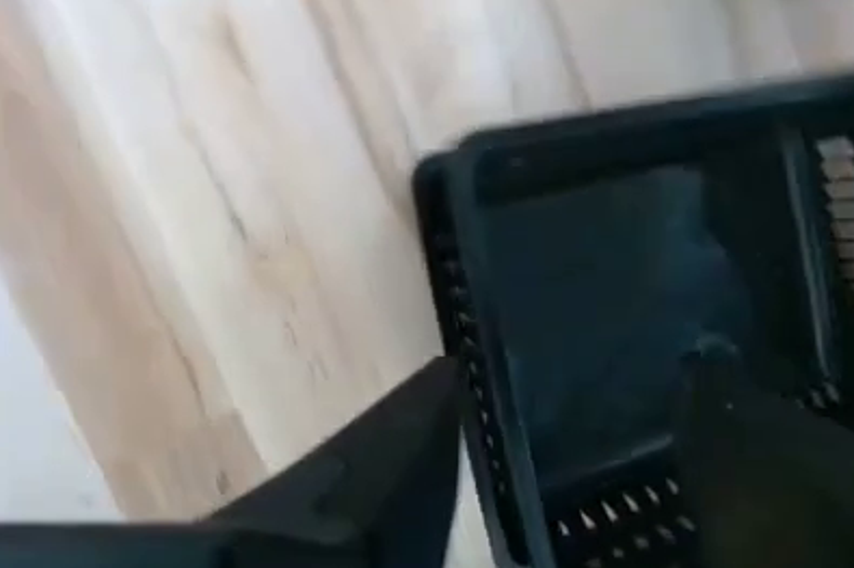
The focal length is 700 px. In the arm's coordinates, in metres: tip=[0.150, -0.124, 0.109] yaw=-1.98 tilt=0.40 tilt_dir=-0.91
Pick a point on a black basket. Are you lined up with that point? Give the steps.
Black basket: pixel (749, 221)
Spot straight below the gripper: (500, 347)
Gap right in the image ≈ 0.096 m
Gap up in the image ≈ 0.034 m
Image right, in the arm's axes = (cos(yaw), sin(yaw)) = (cos(-1.98), sin(-1.98)) = (-0.398, -0.917)
Image up, in the arm's axes = (-sin(yaw), cos(yaw)) = (0.917, -0.398)
Move = gap right * image right + gap up * image up = 0.096 * (-0.398, -0.917) + 0.034 * (0.917, -0.398) = (-0.007, -0.102) m
New position = tip + move = (0.150, -0.124) + (-0.007, -0.102) = (0.143, -0.226) m
Distance to move = sqrt((-0.007)^2 + (-0.102)^2) = 0.102 m
Lined up (within 0.02 m)? 0.102 >= 0.02, so no
